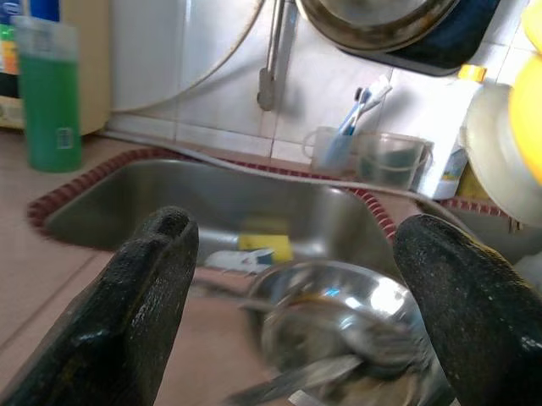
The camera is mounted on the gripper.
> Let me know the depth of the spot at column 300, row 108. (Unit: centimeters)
65.1
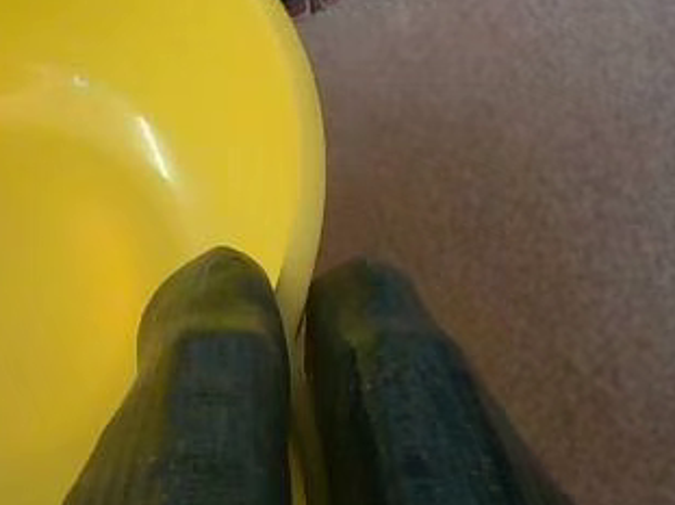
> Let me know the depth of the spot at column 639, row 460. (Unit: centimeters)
12.2
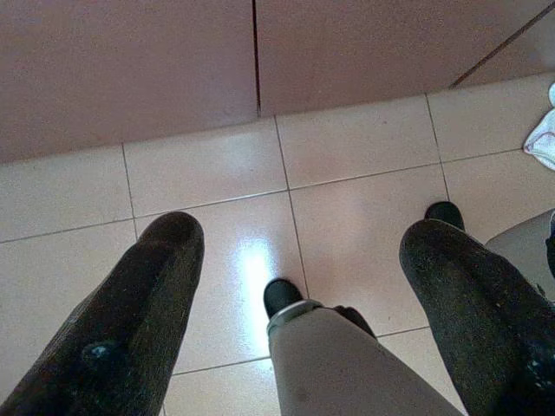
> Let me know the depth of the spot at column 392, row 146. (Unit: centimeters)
67.3
